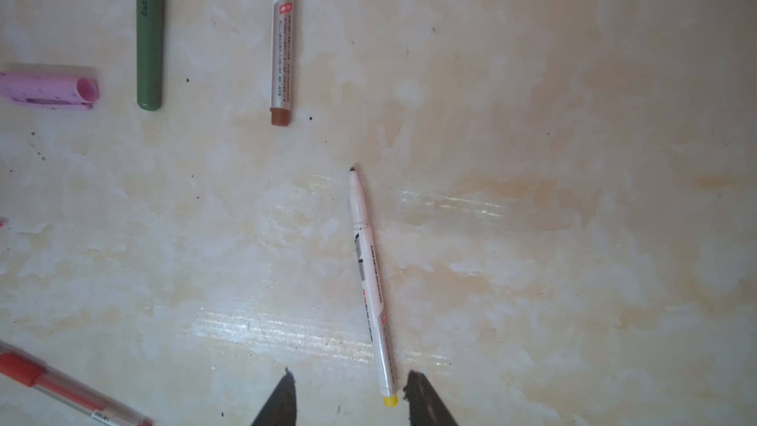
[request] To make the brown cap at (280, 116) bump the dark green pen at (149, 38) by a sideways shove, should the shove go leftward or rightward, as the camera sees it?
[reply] leftward
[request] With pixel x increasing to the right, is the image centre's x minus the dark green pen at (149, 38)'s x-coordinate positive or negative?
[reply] positive
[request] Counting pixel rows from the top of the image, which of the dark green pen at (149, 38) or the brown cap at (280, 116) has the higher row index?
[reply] the brown cap
